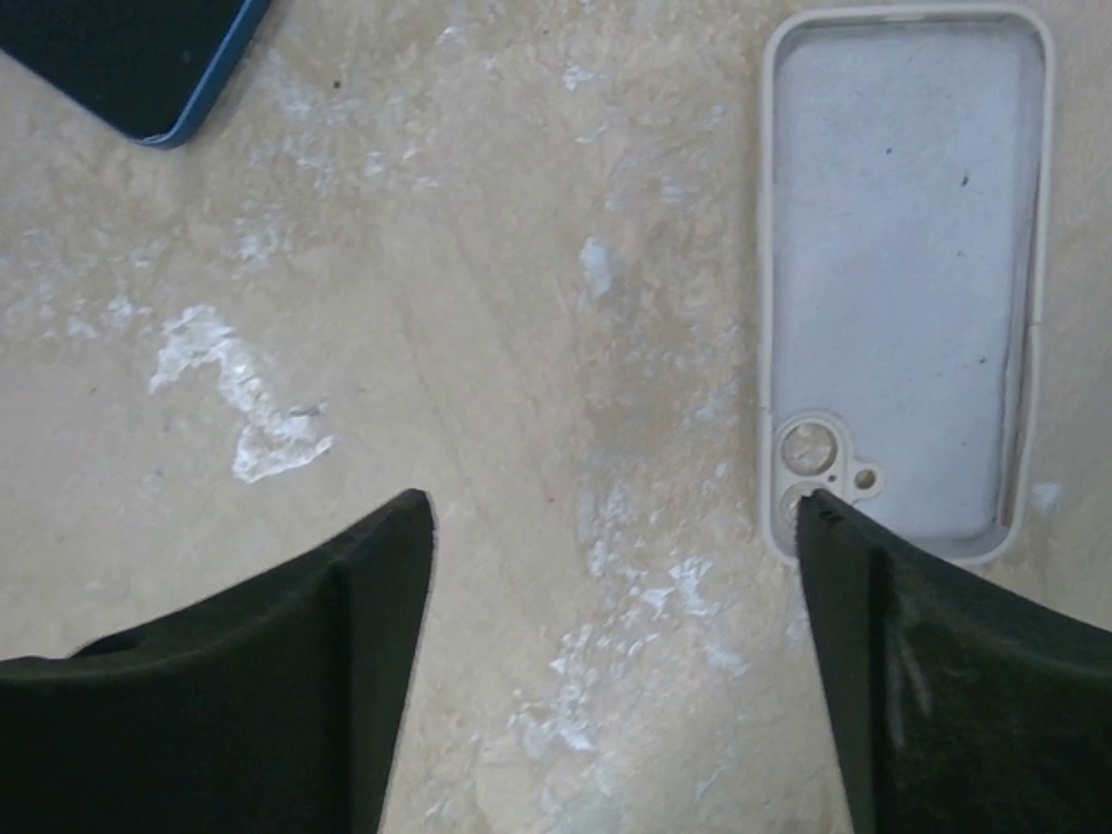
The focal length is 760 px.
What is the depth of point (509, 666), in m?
0.241
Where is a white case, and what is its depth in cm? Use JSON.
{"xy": [909, 87], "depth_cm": 20.6}
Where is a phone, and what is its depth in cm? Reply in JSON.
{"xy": [141, 56], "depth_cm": 20.4}
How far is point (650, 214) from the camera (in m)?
0.215
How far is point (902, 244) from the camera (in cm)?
21.3
